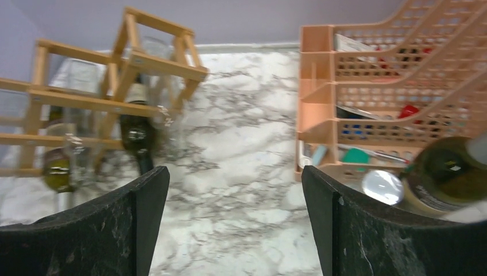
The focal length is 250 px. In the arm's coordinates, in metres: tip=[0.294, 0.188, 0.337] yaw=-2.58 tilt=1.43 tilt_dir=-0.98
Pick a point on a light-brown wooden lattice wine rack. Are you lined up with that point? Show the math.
Light-brown wooden lattice wine rack: pixel (166, 64)
Going straight down, the gripper lands at: (274, 250)
Error right in the picture ≈ -0.131 m
Error up in the picture ≈ 0.233 m
Picture right, in the arm's axes = (cos(yaw), sin(yaw)) = (cos(-2.58), sin(-2.58)) = (-0.846, -0.533)
Picture up, in the arm's axes = (-sin(yaw), cos(yaw)) = (0.533, -0.846)
Move = error right × picture right + error up × picture up = -0.131 × (-0.846, -0.533) + 0.233 × (0.533, -0.846) = (0.235, -0.127) m
Target = tip + move = (0.294, 0.188) + (0.235, -0.127) = (0.529, 0.061) m
Length of the move = √(0.235² + (-0.127)²) = 0.267 m
Lined up (within 0.02 m)? 0.267 ≥ 0.02, so no
